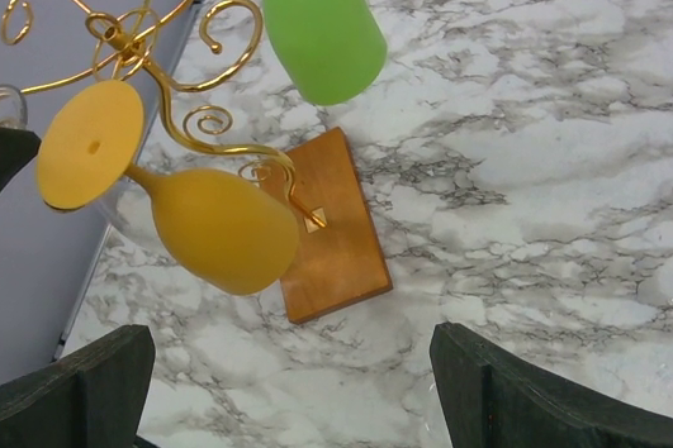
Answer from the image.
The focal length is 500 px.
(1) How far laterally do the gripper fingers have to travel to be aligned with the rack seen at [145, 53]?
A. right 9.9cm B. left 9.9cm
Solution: B
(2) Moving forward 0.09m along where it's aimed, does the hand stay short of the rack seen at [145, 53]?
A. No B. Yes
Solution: B
